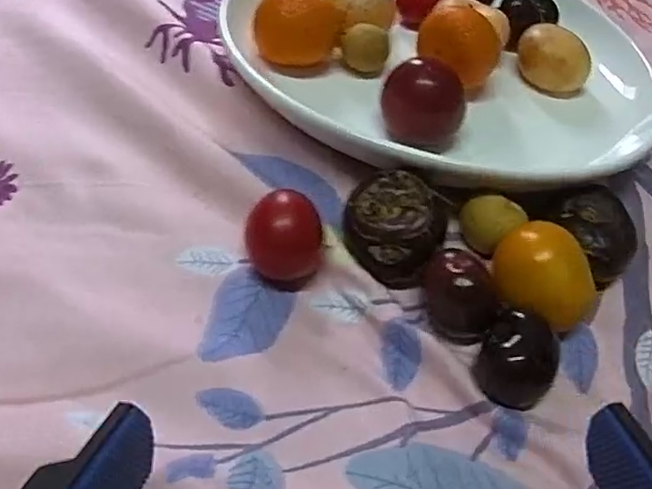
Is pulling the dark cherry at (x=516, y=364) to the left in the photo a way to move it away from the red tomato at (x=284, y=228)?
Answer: no
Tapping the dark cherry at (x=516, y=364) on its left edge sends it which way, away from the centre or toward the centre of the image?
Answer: away from the centre
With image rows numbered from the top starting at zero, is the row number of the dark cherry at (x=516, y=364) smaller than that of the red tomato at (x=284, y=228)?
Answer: no
